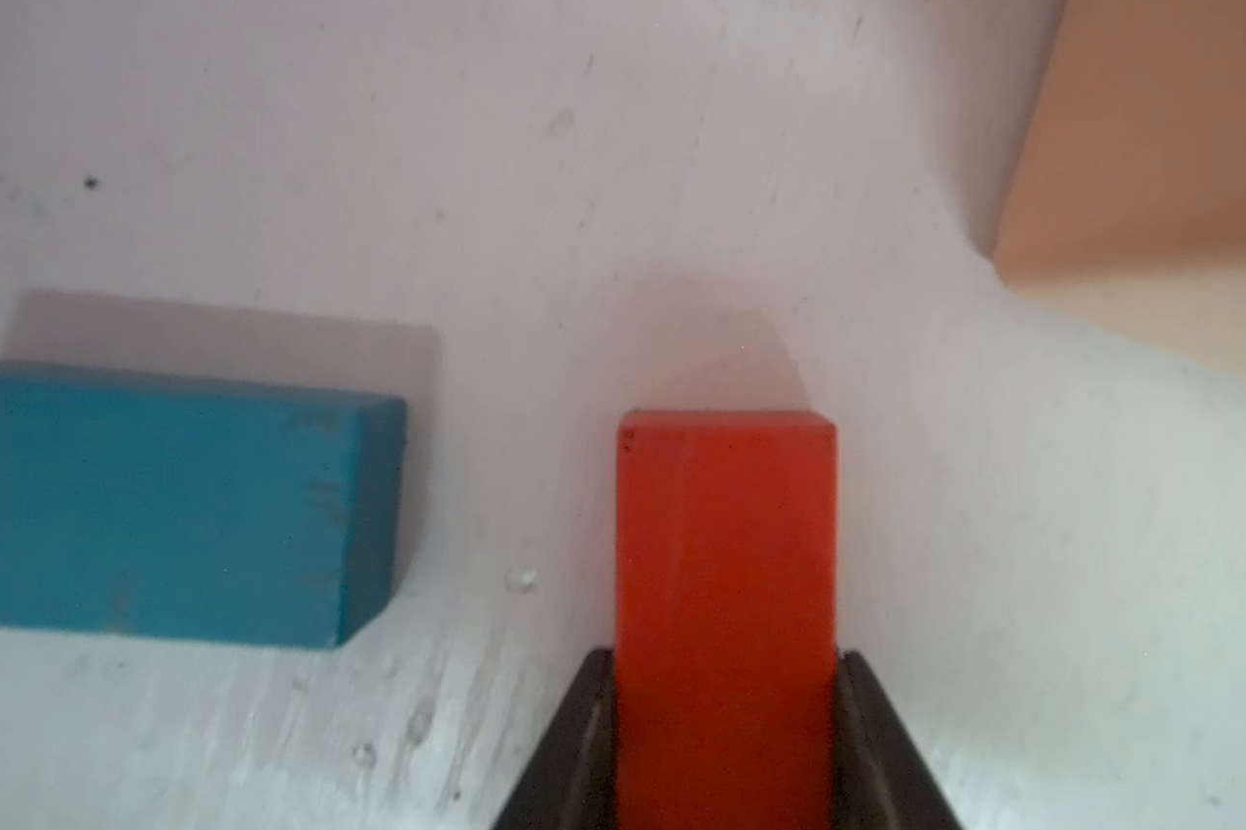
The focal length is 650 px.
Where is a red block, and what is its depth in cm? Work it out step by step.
Pixel: (723, 479)
Opposite edges: (615, 660), (835, 662)
Span in the image = sqrt((835 - 615)**2 + (662 - 660)**2) = 220 px
Actual span ~ 2.8 cm
Distance = focal length * actual span / span in the image = 650 * 2.8 / 220 = 8.3 cm
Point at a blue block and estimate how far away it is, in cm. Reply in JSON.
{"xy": [74, 498], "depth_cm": 8.0}
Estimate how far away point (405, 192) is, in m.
0.096
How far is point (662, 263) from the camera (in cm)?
9.8
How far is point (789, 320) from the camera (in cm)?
9.9
